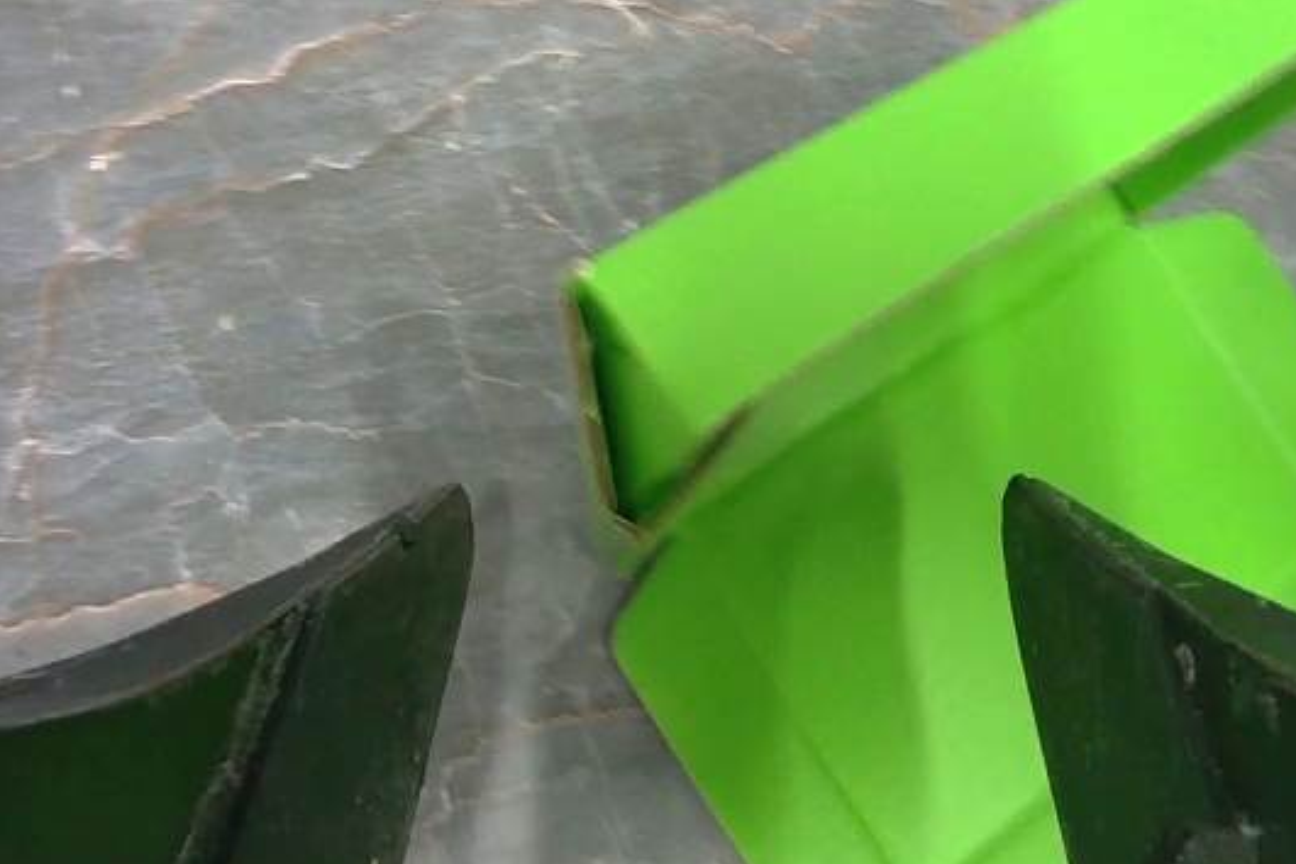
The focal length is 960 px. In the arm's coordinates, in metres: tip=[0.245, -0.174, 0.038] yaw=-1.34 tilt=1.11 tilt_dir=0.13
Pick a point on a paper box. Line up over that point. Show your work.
Paper box: at (774, 379)
Going straight down, the gripper lands at: (708, 527)
Error right in the image ≈ -0.007 m (measured in the arm's xy plane; from this camera angle, the point appears right of the landing spot)
Error up in the image ≈ 0.007 m
Image right, in the arm's axes = (cos(yaw), sin(yaw)) = (cos(-1.34), sin(-1.34)) = (0.229, -0.973)
Image up, in the arm's axes = (-sin(yaw), cos(yaw)) = (0.973, 0.229)
Move = error right × image right + error up × image up = -0.007 × (0.229, -0.973) + 0.007 × (0.973, 0.229) = (0.005, 0.008) m
Goal = tip + move = (0.245, -0.174) + (0.005, 0.008) = (0.250, -0.166) m
Length of the move = √(0.005² + 0.008²) = 0.009 m
Already lined up (within 0.02 m)? 0.009 < 0.02, so yes
